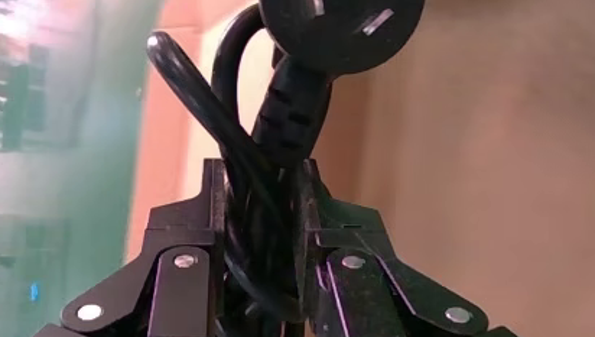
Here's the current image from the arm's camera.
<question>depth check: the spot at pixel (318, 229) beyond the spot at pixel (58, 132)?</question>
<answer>no</answer>
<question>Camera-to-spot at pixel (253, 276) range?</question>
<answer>6.2 inches</answer>
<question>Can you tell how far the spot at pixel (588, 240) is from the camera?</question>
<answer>9.5 inches</answer>
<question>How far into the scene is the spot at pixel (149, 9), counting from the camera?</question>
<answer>80.9 inches</answer>
